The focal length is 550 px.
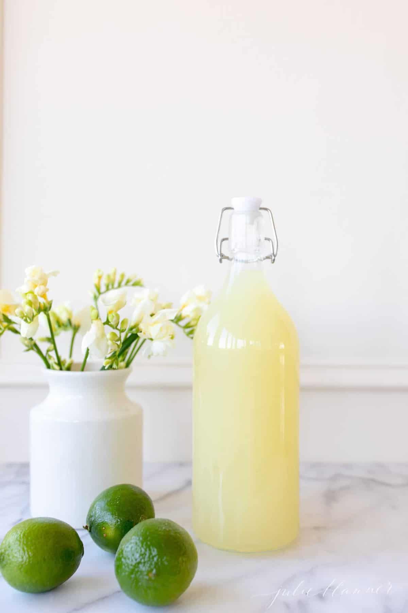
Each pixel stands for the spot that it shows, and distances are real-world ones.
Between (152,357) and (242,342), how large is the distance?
0.43 m

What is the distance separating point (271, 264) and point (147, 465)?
1.50 feet

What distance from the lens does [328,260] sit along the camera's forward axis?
1.08 m

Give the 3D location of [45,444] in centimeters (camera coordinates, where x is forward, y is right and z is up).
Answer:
(77, -22, -19)

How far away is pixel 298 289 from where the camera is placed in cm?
108

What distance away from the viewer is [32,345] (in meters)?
0.82

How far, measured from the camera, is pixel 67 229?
1.08 metres

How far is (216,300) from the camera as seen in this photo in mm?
735

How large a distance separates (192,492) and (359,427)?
1.31 ft

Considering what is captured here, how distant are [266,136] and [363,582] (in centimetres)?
79

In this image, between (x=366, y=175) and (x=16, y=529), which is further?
(x=366, y=175)

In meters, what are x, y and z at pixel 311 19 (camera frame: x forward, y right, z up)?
(1.06, 0.21, 0.55)

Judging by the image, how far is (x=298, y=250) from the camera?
1.07m

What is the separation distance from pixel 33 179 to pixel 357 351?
2.34 feet

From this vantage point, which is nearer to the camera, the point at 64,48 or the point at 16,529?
the point at 16,529

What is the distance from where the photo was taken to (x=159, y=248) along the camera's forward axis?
108cm

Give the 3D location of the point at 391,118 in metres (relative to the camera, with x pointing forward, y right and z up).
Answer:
(1.07, 0.36, 0.36)

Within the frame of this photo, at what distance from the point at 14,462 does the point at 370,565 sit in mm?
704

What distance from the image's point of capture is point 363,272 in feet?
3.53

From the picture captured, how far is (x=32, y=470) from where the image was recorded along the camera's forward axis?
79 centimetres
